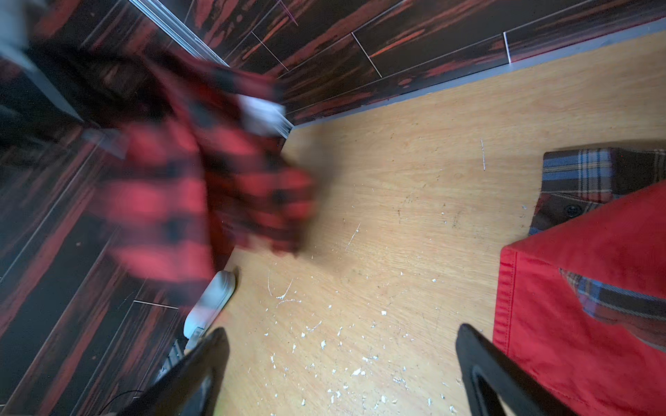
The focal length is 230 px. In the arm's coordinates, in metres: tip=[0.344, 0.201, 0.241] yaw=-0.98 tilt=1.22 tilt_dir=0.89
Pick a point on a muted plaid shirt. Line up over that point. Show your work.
Muted plaid shirt: at (590, 173)
Spot straight below the gripper: (474, 370)
Gap right in the picture ≈ 0.166 m
Gap up in the picture ≈ 0.151 m
Picture right, in the arm's axes = (cos(yaw), sin(yaw)) = (cos(-0.98), sin(-0.98)) = (0.557, -0.830)
Picture up, in the arm's axes = (-sin(yaw), cos(yaw)) = (0.830, 0.557)
Move = gap right · picture right + gap up · picture up = 0.166 · (0.557, -0.830) + 0.151 · (0.830, 0.557) = (0.218, -0.054) m
New position = tip + move = (0.344, 0.201) + (0.218, -0.054) = (0.562, 0.147) m
Distance to move = √(0.218² + (-0.054)²) = 0.225 m
Lined up already (within 0.02 m)? 0.225 ≥ 0.02, so no
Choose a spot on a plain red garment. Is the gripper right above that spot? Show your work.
Plain red garment: at (545, 312)
Spot straight below the gripper: (474, 370)
Gap right in the picture ≈ 0.078 m
Gap up in the picture ≈ 0.041 m
Picture right, in the arm's axes = (cos(yaw), sin(yaw)) = (cos(-0.98), sin(-0.98)) = (0.557, -0.830)
Picture up, in the arm's axes = (-sin(yaw), cos(yaw)) = (0.830, 0.557)
Move = gap right · picture right + gap up · picture up = 0.078 · (0.557, -0.830) + 0.041 · (0.830, 0.557) = (0.077, -0.042) m
New position = tip + move = (0.344, 0.201) + (0.077, -0.042) = (0.421, 0.159) m
Distance to move = √(0.077² + (-0.042)²) = 0.088 m
Lined up (within 0.02 m)? 0.088 ≥ 0.02, so no
